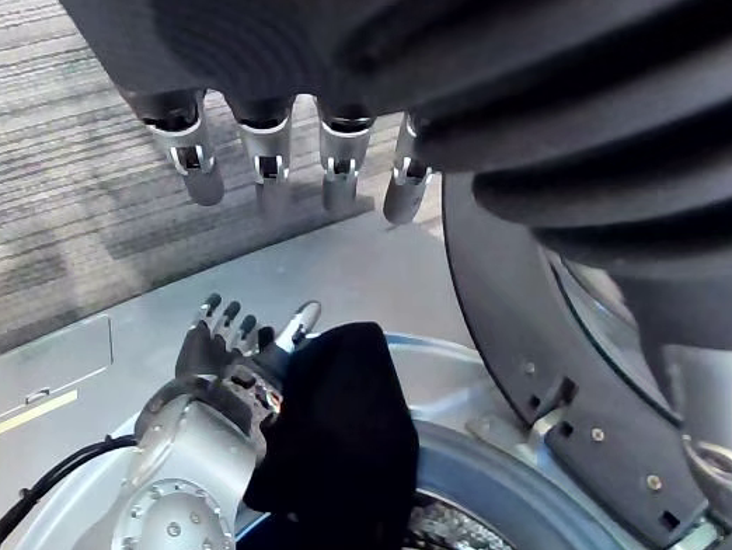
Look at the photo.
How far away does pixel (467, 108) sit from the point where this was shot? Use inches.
2.7
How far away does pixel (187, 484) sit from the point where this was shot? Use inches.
7.9
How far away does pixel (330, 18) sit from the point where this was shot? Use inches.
2.6
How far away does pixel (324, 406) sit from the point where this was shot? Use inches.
12.5
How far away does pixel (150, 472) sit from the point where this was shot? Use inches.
7.9
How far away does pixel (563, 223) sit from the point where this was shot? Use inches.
2.7
